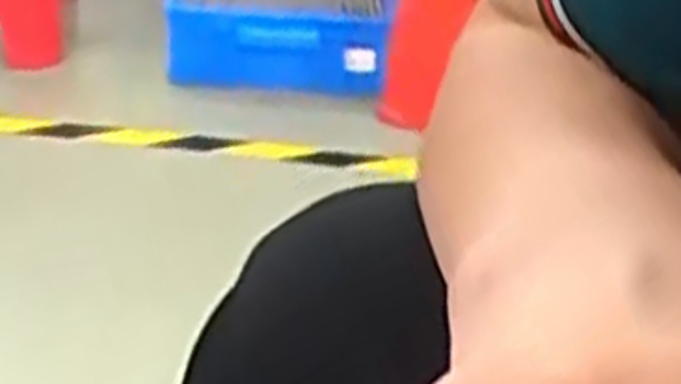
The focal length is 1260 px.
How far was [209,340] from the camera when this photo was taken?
0.420m

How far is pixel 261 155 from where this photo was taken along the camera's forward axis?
5.111 ft

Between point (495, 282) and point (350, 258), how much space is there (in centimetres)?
18.7

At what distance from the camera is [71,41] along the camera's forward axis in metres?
1.937

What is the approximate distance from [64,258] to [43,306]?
0.062 meters

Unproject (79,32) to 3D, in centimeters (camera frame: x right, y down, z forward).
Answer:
(-40.3, -24.5, 193.5)

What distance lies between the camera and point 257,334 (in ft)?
1.400

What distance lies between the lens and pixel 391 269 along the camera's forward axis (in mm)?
434

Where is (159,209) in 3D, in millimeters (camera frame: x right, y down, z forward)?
(-229, 22, 1586)

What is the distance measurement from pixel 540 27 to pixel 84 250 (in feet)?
4.056

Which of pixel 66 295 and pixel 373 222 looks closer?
pixel 373 222

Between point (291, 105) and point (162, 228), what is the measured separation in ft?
0.743

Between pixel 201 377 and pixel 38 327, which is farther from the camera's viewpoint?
pixel 38 327

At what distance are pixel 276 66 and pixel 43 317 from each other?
432 millimetres

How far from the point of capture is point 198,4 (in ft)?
5.380

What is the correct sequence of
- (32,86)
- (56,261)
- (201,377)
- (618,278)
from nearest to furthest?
(618,278)
(201,377)
(56,261)
(32,86)

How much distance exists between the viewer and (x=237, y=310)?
42.3 cm

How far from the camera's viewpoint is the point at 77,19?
191.4 centimetres

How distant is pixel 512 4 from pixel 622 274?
183 mm

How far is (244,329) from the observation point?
1.393 feet

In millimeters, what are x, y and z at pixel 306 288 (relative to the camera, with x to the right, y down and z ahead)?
(-12, 33, 429)

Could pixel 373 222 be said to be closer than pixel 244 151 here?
Yes

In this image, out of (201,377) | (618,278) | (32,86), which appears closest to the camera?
(618,278)
